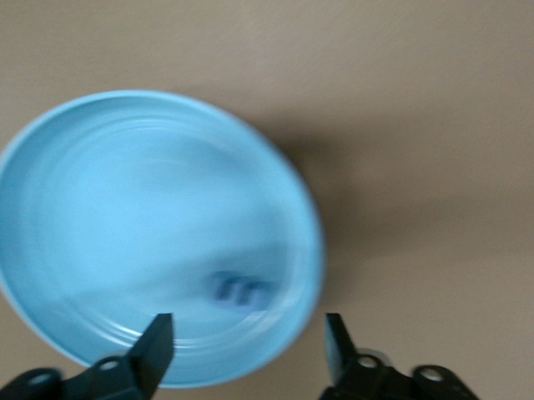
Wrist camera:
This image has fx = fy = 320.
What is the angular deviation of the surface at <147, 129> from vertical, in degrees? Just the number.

70

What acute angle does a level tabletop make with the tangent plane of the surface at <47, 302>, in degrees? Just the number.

36

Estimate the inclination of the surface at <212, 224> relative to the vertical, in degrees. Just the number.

87

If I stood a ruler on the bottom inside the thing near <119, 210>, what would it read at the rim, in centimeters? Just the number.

2.1

